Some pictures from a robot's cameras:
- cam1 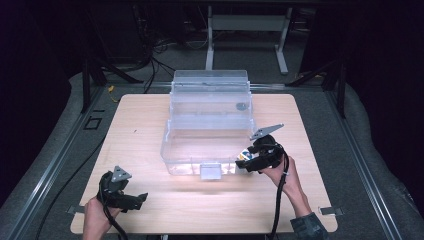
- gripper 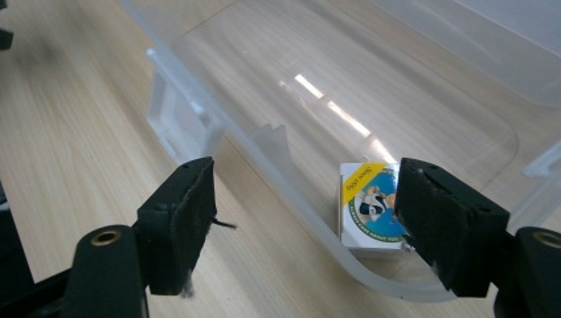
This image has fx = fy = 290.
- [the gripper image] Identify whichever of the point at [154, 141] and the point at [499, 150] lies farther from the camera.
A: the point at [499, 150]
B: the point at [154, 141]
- B
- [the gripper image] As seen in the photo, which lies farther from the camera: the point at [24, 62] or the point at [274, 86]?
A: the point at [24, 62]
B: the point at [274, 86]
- A
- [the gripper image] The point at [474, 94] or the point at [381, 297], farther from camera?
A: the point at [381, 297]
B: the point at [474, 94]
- B
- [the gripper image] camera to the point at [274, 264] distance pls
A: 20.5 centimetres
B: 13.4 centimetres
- A
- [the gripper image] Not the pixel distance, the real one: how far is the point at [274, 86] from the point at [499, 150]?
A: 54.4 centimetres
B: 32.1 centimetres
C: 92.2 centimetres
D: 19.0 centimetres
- D
